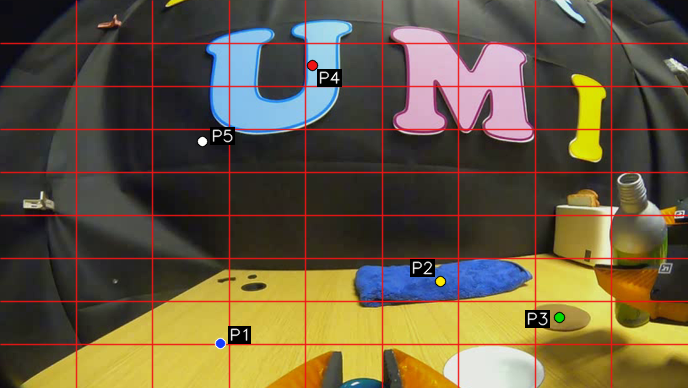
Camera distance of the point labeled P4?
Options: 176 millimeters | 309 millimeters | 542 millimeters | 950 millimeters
542 millimeters
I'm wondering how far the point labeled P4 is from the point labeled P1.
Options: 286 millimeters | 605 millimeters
605 millimeters
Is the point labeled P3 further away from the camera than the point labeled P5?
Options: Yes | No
No
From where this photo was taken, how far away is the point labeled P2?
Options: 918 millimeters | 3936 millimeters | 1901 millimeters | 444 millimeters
444 millimeters
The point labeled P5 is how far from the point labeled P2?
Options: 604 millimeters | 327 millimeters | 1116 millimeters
604 millimeters
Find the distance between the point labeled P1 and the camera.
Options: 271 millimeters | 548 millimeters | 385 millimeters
271 millimeters
